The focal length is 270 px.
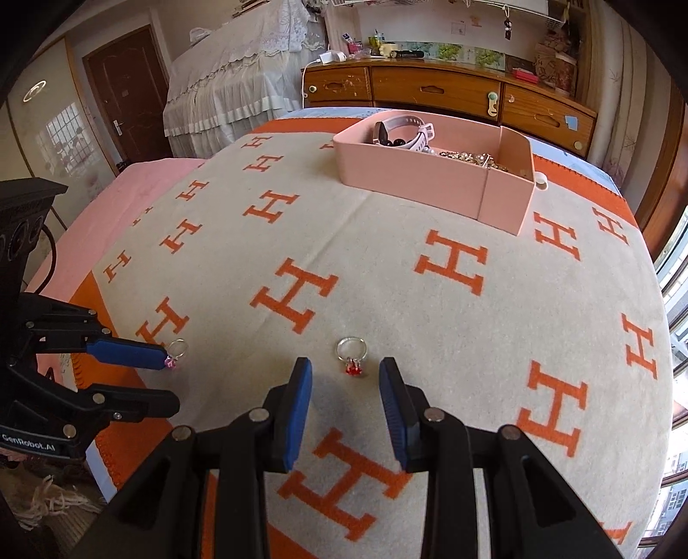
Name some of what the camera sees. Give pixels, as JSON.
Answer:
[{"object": "red-stone ring", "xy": [353, 355]}]

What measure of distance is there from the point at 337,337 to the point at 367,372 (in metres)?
0.026

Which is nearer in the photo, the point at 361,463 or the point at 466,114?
the point at 361,463

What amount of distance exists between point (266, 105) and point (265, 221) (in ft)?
3.811

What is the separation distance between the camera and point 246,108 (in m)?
1.029

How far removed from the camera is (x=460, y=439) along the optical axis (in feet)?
0.210

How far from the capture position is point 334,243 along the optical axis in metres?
0.189

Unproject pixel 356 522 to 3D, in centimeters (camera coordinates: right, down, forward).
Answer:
(0.5, 10.2, 8.6)

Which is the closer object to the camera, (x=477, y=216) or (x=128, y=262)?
(x=477, y=216)

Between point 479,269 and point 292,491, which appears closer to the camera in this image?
point 292,491

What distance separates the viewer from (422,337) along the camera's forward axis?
0.450 feet

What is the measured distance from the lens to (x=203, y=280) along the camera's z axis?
0.190 meters

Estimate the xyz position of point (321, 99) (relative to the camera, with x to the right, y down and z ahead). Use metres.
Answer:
(-0.104, -0.874, 0.924)

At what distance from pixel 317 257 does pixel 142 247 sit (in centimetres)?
23.8

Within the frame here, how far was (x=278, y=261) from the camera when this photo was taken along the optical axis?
0.187m

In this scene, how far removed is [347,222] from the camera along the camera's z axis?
0.663 feet

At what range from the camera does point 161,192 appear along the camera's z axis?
0.668 meters

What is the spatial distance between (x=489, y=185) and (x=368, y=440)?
0.180 metres
